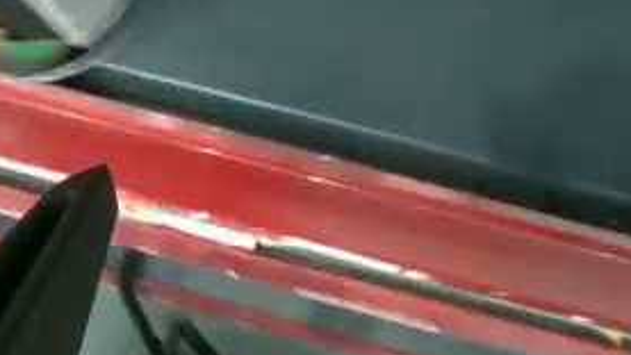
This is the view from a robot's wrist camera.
For this image, determine the depth of the point at x=470, y=10.
[A] 12.7 inches
[B] 5.9 inches
[C] 8.7 inches
[D] 4.0 inches
Answer: C
For this image, determine the depth of the point at x=568, y=194.
[A] 12.0 inches
[B] 5.4 inches
[C] 3.6 inches
[D] 8.1 inches
Answer: D
For this image, determine the depth of the point at x=443, y=258.
[A] 13.9 inches
[B] 8.7 inches
Answer: B
